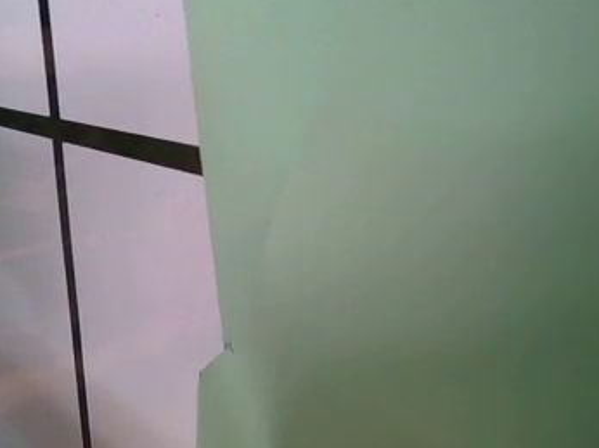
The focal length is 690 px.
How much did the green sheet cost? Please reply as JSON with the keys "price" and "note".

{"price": null, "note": "The photo can't show what the sheet cost."}

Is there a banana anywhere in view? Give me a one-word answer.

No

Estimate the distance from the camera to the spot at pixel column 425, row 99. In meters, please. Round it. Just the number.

0.07

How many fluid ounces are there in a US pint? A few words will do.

16 US fluid ounces

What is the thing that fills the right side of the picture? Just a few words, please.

A sheet of green paper

